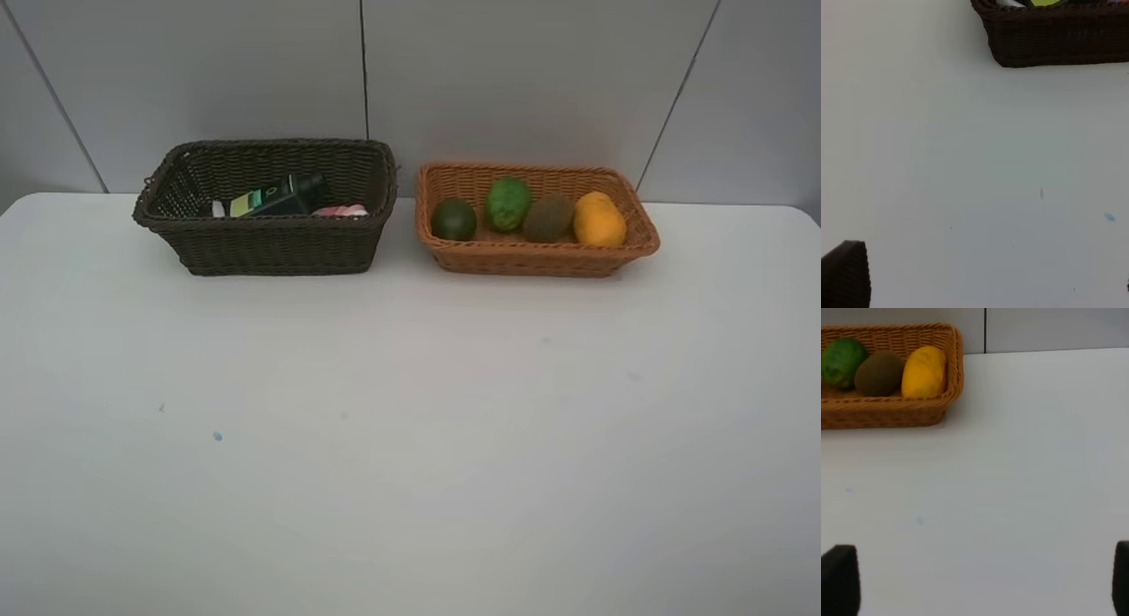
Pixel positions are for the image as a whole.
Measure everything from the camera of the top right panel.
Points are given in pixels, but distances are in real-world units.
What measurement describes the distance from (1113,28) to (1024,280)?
0.323 m

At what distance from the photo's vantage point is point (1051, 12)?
1.474 feet

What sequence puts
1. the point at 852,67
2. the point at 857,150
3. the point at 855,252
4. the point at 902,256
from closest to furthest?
the point at 855,252
the point at 902,256
the point at 857,150
the point at 852,67

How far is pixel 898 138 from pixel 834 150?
0.243 ft

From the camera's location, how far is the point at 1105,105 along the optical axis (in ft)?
1.675

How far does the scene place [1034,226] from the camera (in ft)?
1.340

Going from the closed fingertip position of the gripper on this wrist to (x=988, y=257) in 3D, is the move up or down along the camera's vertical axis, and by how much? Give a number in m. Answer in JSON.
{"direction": "down", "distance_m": 0.072}

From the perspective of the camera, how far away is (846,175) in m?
0.449

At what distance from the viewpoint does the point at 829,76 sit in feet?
1.797

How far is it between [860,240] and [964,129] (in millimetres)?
180

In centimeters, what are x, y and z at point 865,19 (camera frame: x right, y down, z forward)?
(-17.4, -21.3, 63.1)

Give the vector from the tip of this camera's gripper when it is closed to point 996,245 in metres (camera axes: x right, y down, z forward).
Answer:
(0.013, 0.063, 0.271)

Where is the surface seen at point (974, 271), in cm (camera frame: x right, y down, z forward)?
(0.0, 11.4, 38.0)

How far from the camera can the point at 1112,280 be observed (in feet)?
1.229

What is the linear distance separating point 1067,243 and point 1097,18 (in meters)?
0.269

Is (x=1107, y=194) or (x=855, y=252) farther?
(x=1107, y=194)

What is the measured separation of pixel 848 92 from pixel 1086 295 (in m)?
0.383

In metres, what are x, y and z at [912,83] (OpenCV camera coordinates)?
(-0.086, -0.097, 0.540)

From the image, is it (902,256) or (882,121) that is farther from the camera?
(882,121)

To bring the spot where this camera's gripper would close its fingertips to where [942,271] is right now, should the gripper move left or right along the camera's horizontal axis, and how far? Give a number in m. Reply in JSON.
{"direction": "left", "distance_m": 0.039}

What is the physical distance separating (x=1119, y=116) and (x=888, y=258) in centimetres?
33.2

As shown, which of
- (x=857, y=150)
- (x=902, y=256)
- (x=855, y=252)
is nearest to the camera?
(x=855, y=252)

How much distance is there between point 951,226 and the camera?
40.8cm

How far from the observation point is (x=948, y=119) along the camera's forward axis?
0.500 metres

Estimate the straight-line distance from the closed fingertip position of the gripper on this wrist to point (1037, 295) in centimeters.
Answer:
26.7

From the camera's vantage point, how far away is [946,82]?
54.2 cm

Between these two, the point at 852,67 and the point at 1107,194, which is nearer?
the point at 1107,194
